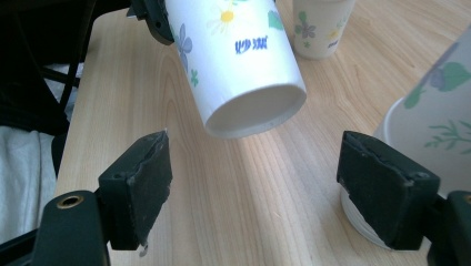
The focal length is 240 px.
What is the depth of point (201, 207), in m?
0.210
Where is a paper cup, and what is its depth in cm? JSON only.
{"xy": [246, 81], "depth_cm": 9.6}
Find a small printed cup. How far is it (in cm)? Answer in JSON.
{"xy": [321, 14], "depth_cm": 24.5}
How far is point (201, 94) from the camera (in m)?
0.108
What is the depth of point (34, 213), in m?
0.247
